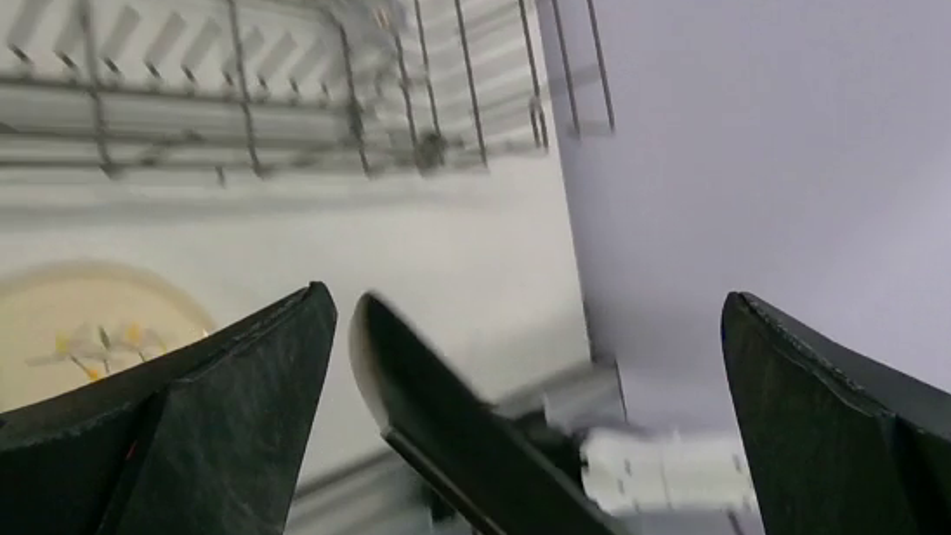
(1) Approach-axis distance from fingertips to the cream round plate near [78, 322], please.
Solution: 152 mm.
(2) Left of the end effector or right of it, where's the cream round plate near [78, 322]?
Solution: Left.
